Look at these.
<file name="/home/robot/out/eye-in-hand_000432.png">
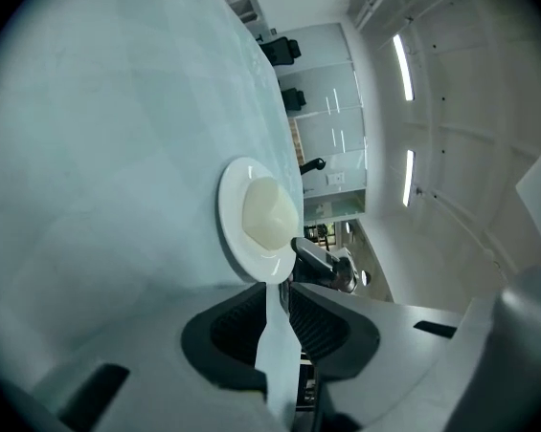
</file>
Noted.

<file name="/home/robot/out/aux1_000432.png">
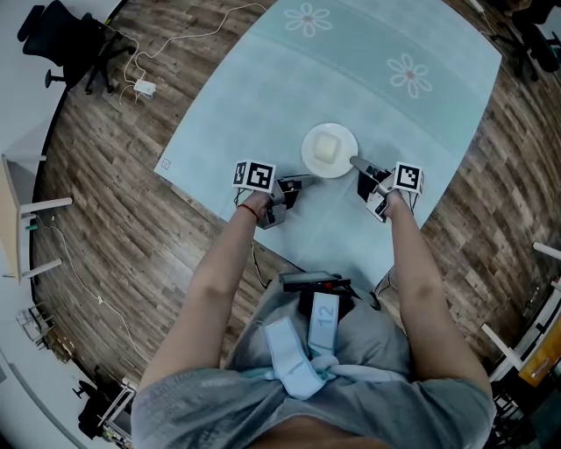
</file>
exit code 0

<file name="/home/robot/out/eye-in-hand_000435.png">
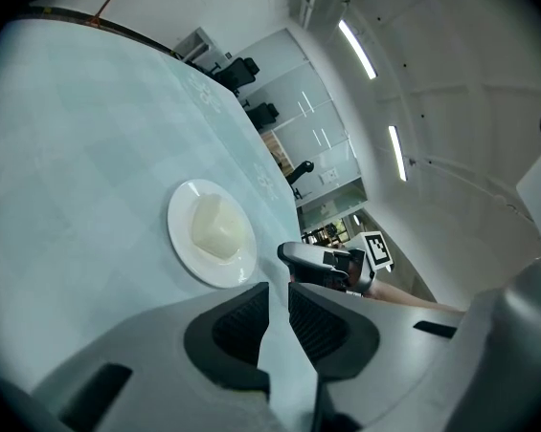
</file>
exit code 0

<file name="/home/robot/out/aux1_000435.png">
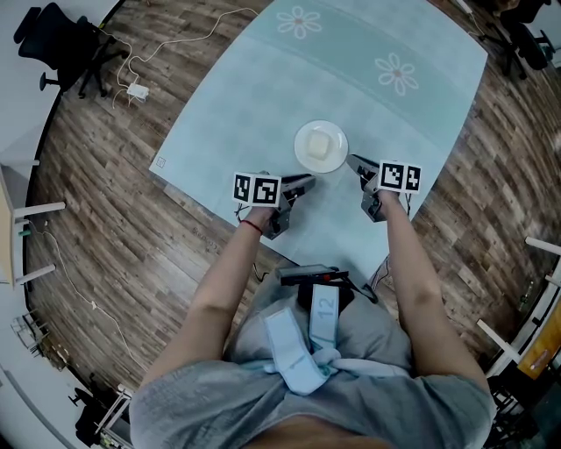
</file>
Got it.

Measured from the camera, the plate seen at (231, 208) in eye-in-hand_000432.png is 5.1 inches away.
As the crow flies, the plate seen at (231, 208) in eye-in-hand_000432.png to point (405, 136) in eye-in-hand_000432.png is 184.4 inches.
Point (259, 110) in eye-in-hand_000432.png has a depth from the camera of 9.9 inches.
